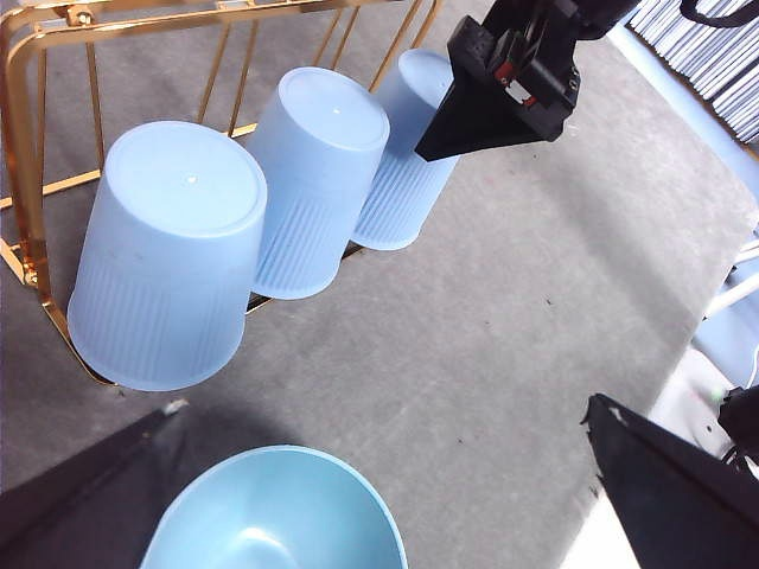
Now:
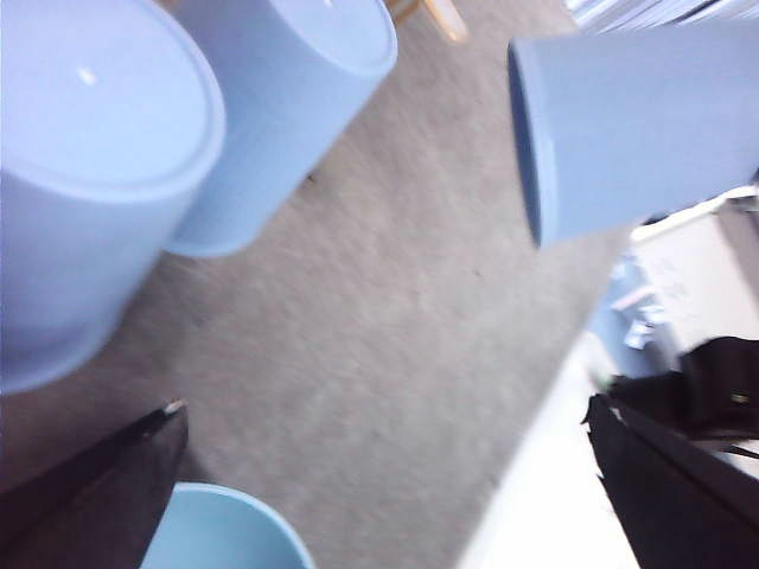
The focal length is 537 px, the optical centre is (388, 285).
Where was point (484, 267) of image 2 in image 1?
[556, 295]
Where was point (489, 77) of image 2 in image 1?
hidden
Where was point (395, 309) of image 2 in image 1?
[468, 337]
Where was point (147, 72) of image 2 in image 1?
[224, 171]
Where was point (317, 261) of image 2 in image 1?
[393, 303]
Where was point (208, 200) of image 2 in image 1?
[288, 254]
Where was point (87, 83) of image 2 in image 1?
[194, 181]
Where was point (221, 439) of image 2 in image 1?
[326, 440]
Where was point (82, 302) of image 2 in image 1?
[207, 309]
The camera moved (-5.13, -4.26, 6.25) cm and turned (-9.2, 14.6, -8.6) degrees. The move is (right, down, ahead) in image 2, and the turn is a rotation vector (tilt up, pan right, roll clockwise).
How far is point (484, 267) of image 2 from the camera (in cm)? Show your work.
Match in image 1: (556, 295)
Lens distortion: small
Corrected for the turn = (556, 295) rotated by (9.2, -14.6, 8.6) degrees = (418, 224)
Disparity in x = 418 − 484 = -66 px
Pixels from centre = 418 − 388 = 30 px
Depth = (focal length × move right − pixels from centre × move ahead) ÷ disparity = (537 × (-5.13) − 30 × 6.25) ÷ (-66) = (-2754.81 − 187.5) ÷ (-66) = -2942.31 ÷ (-66) = 44.6 cm
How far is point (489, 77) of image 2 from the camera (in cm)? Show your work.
Match in image 1: hidden, so can't triangulate
Estimated depth ≈ 54.8 cm
